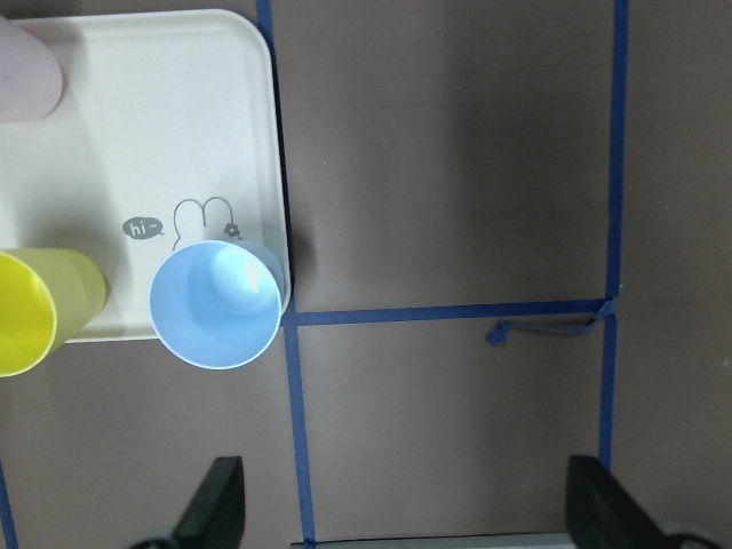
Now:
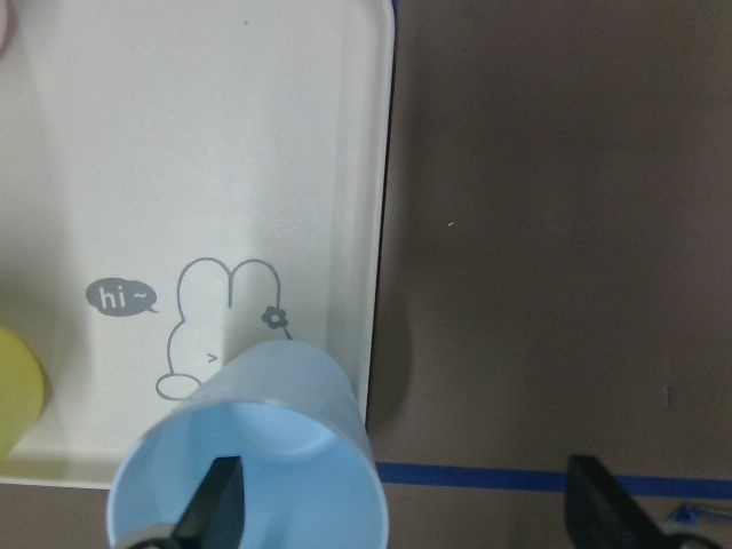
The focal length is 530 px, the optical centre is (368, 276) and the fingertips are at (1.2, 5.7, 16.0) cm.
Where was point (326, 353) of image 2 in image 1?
[264, 247]
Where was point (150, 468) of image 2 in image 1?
[169, 302]
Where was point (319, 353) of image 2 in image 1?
[258, 244]
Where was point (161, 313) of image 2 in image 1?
[167, 235]
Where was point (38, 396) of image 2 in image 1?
[102, 292]
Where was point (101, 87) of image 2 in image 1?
[116, 109]
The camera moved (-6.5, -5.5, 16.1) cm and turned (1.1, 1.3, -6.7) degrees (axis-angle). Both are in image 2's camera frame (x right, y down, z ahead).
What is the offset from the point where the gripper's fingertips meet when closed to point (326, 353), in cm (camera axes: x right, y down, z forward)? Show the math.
Match in image 1: (264, 247)
Lens distortion: small
With the camera's turn undone = (264, 247) rotated by (-1.1, -1.3, 6.7) degrees = (255, 244)
Shift in y = 244 - 353 = -109 px
Pixels from centre = 244 - 276 = -32 px
Depth = (focal length * move down - pixels from centre * move ahead) / shift = (530 * (-5.5) - (-32) * 16.1) / (-109) = (-2915 - (-515.2)) / (-109) = -2399.8 / (-109) = 22.0 cm
Right of the camera = (x - centre x) * depth / focal length = (326 - 368) * 22.0 / 530 = -1.7 cm
Down from the camera = (y - centre y) * depth / focal length = (353 - 276) * 22.0 / 530 = 3.2 cm
From the fingertips = (right, down, depth) - fingertips = (-1.7, 3.2, 22.0) - (1.2, 5.7, 16.0) = (-2.9, -2.5, 6.0) cm
If I closed now, would that point be between the fingertips? no
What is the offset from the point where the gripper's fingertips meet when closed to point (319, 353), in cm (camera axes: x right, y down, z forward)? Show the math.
Match in image 1: (258, 244)
Lens distortion: small
With the camera's turn undone = (258, 244) rotated by (-1.1, -1.3, 6.7) degrees = (249, 241)
Shift in y = 241 - 353 = -112 px
Pixels from centre = 241 - 276 = -35 px
Depth = (focal length * move down - pixels from centre * move ahead) / shift = (530 * (-5.5) - (-35) * 16.1) / (-112) = (-2915 - (-563.5)) / (-112) = -2351.5 / (-112) = 21.0 cm
Right of the camera = (x - centre x) * depth / focal length = (319 - 368) * 21.0 / 530 = -1.9 cm
Down from the camera = (y - centre y) * depth / focal length = (353 - 276) * 21.0 / 530 = 3.1 cm
From the fingertips = (right, down, depth) - fingertips = (-1.9, 3.1, 21.0) - (1.2, 5.7, 16.0) = (-3.1, -2.6, 5.0) cm
If I closed now, would that point be between the fingertips? no
